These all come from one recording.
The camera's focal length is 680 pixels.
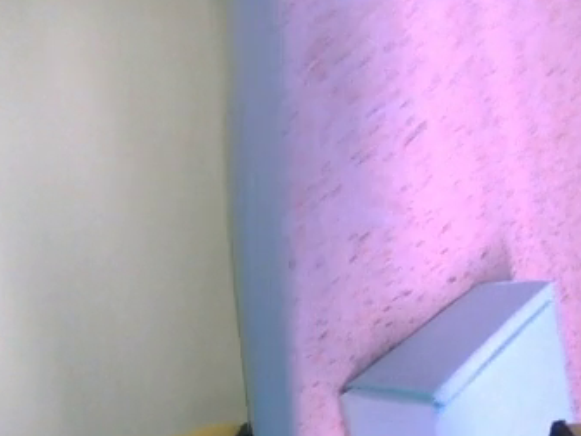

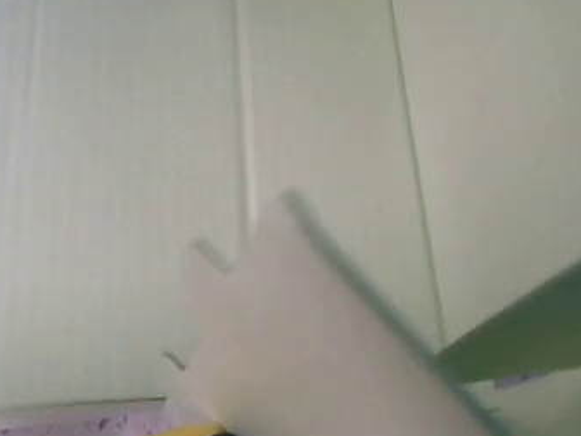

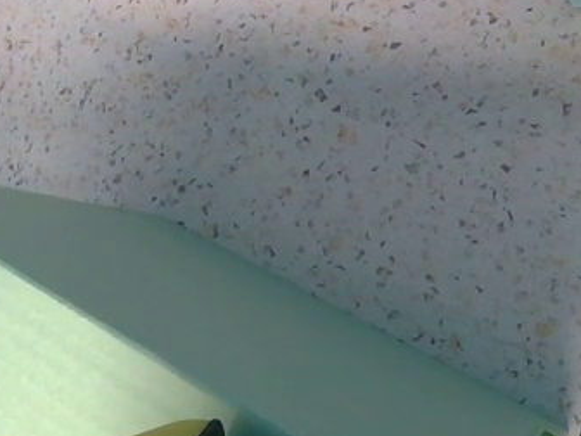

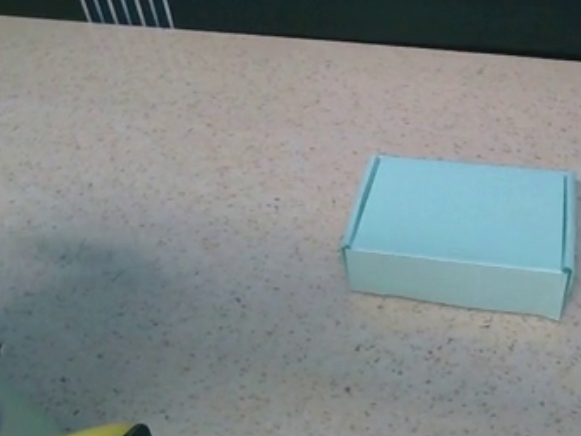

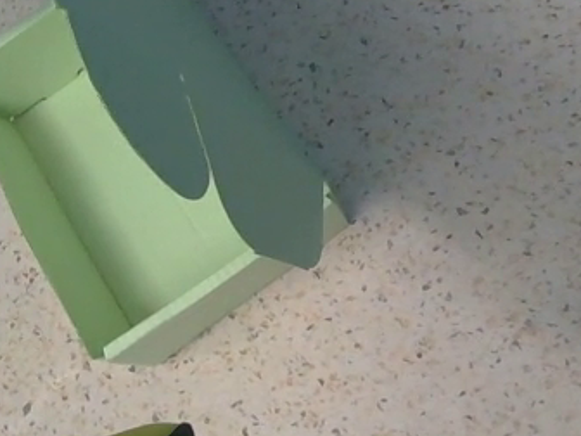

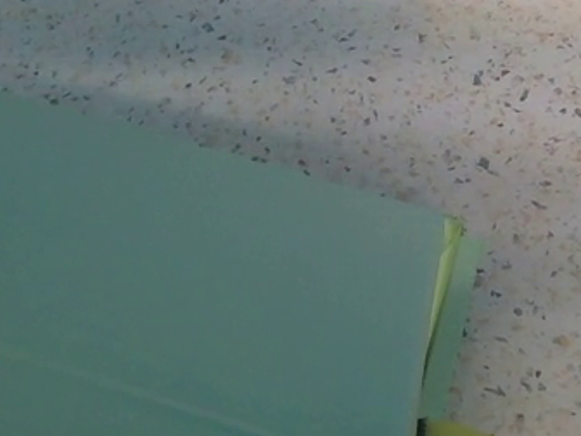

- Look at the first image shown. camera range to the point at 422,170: 293 millimeters
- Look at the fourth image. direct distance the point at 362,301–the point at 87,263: 219 millimeters
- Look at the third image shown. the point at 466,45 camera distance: 193 millimeters
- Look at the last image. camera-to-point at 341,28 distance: 234 millimeters
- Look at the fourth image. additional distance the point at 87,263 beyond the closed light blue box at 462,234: 101 millimeters
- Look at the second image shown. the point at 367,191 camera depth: 156 millimeters
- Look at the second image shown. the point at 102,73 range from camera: 164 millimeters
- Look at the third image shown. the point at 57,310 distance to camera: 119 millimeters
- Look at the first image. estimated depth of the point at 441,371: 240 millimeters
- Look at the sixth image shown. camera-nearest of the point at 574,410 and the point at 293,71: the point at 574,410
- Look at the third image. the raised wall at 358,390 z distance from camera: 131 millimeters
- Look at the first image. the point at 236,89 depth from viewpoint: 223 millimeters
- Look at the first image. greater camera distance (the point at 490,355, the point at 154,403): the point at 490,355
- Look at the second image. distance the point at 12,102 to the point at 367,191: 82 millimeters
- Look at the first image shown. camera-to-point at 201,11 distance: 214 millimeters
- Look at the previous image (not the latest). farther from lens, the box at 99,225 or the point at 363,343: the box at 99,225
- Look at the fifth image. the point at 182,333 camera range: 276 millimeters
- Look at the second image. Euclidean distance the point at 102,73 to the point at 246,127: 35 millimeters
